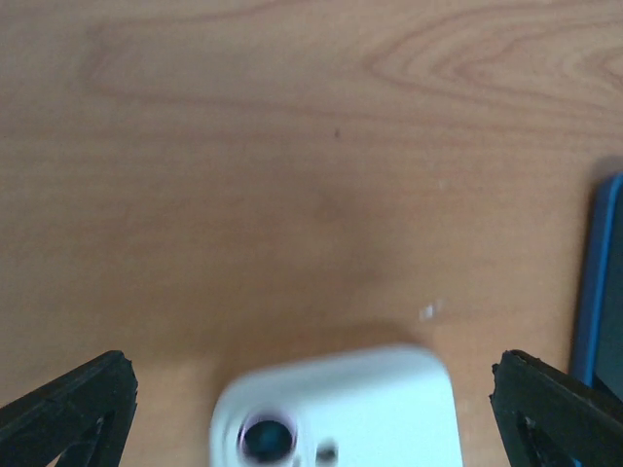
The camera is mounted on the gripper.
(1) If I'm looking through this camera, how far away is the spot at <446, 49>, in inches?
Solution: 5.5 inches
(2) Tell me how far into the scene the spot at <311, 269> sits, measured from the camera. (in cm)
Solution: 12.5 centimetres
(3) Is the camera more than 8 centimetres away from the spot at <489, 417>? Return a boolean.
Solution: true
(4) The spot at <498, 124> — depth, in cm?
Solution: 14.3 centimetres
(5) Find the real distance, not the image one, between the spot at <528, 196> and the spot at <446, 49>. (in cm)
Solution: 6.3 centimetres
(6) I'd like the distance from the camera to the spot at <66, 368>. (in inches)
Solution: 4.3 inches
